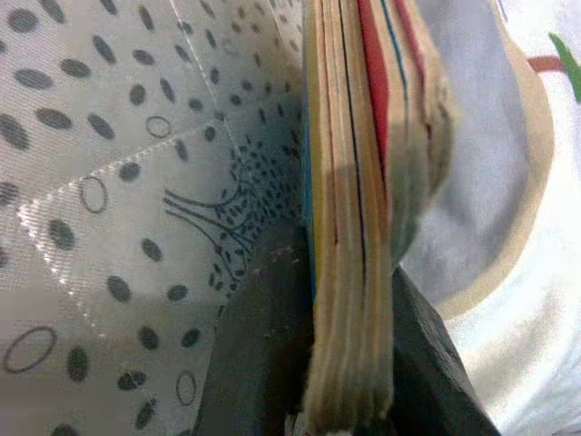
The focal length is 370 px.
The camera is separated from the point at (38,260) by eight centimetres.
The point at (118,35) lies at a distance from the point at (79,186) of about five centimetres.
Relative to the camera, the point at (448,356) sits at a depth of six centimetres.
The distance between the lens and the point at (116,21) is ten centimetres.
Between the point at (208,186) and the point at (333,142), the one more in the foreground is the point at (333,142).
